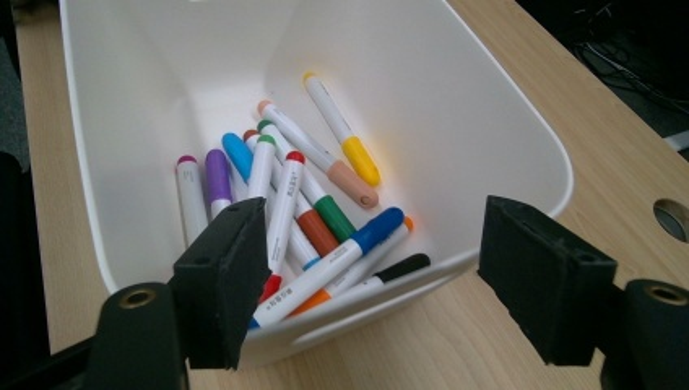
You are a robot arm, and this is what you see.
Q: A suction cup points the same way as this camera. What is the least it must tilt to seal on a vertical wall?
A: 58 degrees
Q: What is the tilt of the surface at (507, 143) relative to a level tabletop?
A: 90 degrees
